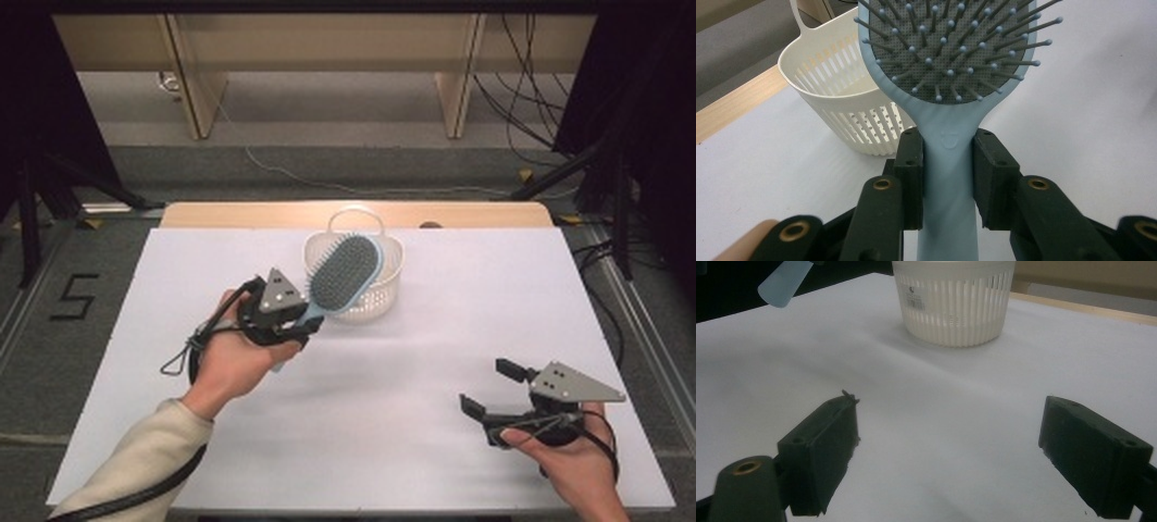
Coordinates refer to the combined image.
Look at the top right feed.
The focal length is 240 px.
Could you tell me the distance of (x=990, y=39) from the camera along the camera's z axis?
82 mm

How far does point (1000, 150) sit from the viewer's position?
83mm

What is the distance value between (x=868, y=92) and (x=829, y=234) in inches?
4.36

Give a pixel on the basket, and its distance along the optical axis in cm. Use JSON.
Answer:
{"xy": [843, 103], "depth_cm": 16.7}

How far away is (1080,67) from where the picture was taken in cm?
29.6

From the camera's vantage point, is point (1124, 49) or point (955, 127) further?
point (1124, 49)

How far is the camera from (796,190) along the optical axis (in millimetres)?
239

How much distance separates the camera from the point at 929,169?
9.1cm

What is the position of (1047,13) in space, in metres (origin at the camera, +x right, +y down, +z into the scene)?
(0.191, -0.182, 0.365)

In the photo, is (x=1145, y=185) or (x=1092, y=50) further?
(x=1092, y=50)

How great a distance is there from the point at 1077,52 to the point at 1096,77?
4.9 cm

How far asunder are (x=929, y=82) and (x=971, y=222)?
5.6 cm

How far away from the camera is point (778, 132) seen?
0.286m

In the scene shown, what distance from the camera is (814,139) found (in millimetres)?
274

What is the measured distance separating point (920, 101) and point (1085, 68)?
0.296m

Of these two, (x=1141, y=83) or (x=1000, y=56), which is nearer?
(x=1000, y=56)

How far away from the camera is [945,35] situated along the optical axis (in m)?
0.081

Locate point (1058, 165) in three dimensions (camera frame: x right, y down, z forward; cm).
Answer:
(12.9, 3.4, 22.7)
